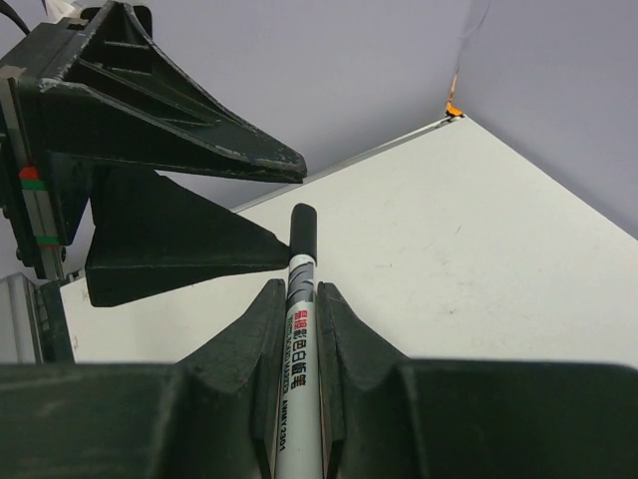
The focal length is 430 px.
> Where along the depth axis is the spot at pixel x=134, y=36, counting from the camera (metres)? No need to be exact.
It's about 0.18 metres away.
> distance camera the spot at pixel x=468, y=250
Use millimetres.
Roughly 580 millimetres from the viewpoint.
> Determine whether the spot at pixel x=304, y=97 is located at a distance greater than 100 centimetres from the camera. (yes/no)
no
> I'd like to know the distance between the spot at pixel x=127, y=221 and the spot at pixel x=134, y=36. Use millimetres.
About 79 millimetres, straight-line.
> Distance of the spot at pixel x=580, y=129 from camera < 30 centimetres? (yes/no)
no
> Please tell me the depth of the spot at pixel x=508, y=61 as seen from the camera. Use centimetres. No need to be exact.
I'd say 66 centimetres.
